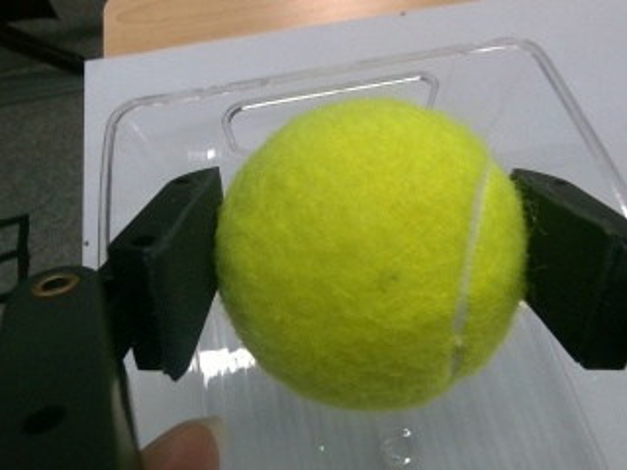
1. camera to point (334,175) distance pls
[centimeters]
Maybe 6.5 centimeters.
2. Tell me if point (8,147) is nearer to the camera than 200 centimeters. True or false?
True.
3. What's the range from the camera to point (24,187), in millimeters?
It's about 1040 millimeters away.
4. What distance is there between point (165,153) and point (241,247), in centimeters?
I get 12.7 centimeters.
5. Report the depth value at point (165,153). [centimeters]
It's about 18.5 centimeters away.
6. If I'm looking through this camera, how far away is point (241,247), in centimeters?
About 7.4 centimeters.
